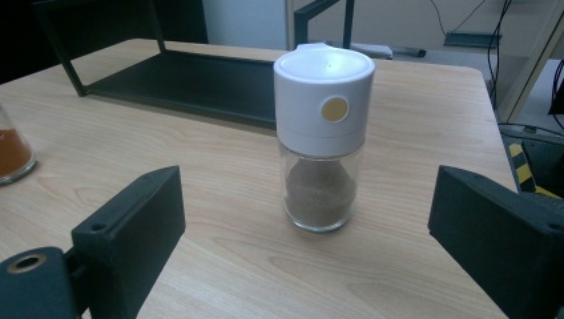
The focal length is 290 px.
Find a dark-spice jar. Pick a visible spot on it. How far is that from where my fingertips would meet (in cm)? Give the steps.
Where the fingertips would meet: pixel (304, 176), depth ≈ 11.2 cm
Dark-spice jar: pixel (323, 136), depth ≈ 19.3 cm
Ahead = object depth - fingertip depth = 19.3 - 11.2 = 8.1 cm
Right of the fingertips ≈ 1.9 cm
Down from the fingertips ≈ -2.2 cm
Distance = sqrt(ahead^2 + right^2 + down^2) = sqrt(8.1^2 + 1.9^2 + (-2.2)^2) = 8.6 cm
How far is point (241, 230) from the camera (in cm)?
26.5
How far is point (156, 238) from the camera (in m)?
0.075
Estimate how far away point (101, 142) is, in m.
0.389
